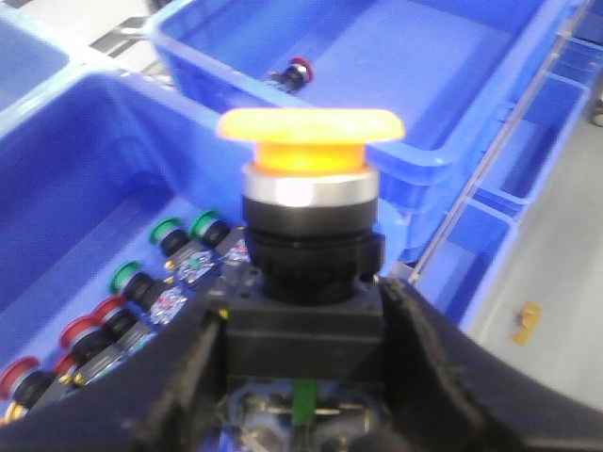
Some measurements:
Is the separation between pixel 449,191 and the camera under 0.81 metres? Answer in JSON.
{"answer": true}

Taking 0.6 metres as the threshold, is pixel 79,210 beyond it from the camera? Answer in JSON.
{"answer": false}

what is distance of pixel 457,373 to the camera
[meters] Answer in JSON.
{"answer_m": 0.073}

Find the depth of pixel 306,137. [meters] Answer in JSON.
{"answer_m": 0.089}

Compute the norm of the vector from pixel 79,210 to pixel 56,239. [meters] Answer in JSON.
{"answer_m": 0.036}

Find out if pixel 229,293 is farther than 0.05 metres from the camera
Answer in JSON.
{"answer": true}

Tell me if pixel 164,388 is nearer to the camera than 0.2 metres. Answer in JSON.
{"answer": true}

